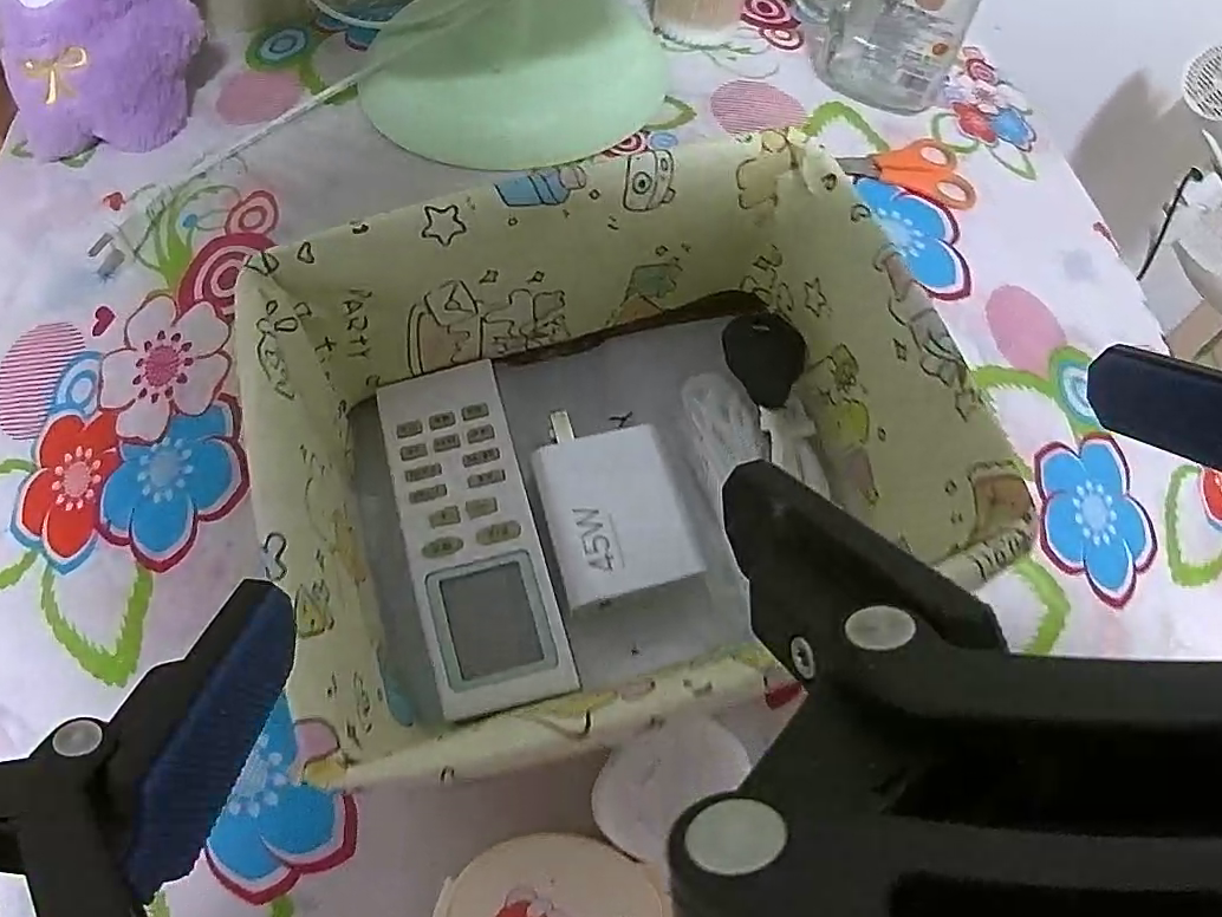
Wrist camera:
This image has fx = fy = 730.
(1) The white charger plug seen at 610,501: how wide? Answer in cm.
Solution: Best guess: 4.6 cm.
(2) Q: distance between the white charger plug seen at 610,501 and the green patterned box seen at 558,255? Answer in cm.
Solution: My estimate is 8.2 cm.
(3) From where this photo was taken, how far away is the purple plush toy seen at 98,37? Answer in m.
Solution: The purple plush toy seen at 98,37 sits about 0.297 m away.
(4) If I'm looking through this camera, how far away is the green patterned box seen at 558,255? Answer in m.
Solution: It's roughly 0.237 m from the lens.
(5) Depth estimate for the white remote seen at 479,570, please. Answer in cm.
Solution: Roughly 22.9 cm.
